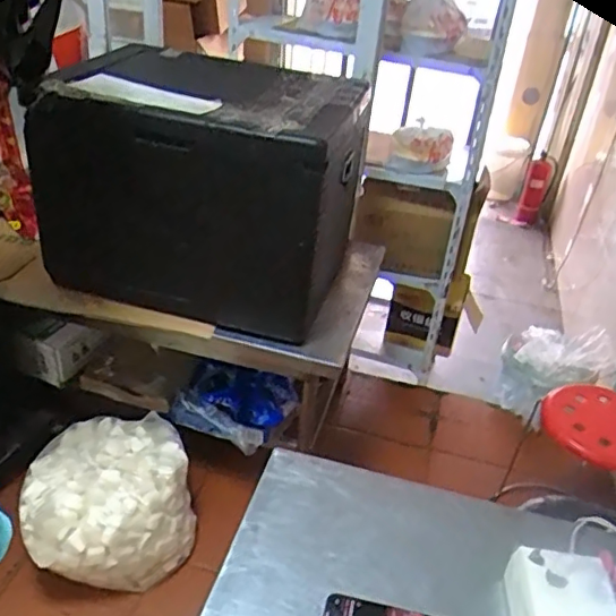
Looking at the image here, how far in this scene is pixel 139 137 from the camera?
1.361 metres

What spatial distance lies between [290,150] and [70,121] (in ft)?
1.605

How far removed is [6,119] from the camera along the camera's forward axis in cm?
154.3

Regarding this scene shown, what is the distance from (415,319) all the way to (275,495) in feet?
6.209

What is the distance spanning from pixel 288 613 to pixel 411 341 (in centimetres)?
201.8

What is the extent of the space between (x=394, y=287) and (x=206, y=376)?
0.976 m

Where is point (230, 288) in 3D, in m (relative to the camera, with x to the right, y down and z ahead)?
(-0.180, -0.046, 1.479)

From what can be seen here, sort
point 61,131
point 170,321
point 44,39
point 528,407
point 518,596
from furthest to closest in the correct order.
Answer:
point 528,407 → point 170,321 → point 61,131 → point 44,39 → point 518,596

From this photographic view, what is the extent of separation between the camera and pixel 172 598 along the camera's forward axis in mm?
1546

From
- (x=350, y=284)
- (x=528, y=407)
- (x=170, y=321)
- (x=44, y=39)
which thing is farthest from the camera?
(x=528, y=407)

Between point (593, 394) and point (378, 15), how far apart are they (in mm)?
1159

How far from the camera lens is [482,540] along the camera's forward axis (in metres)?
0.727

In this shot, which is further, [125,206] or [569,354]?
[569,354]

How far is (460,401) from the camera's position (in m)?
2.309

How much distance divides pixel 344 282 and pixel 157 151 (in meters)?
0.857

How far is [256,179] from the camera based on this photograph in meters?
1.326

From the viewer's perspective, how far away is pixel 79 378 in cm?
182.7

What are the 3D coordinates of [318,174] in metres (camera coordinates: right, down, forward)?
(0.022, -0.276, 1.327)

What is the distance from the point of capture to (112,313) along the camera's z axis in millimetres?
1568

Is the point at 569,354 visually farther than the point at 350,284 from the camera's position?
Yes

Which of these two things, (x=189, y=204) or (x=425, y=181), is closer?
(x=189, y=204)

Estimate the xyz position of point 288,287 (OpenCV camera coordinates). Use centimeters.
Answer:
(-4.4, -4.7, 142.4)

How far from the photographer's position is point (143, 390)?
179.9 centimetres
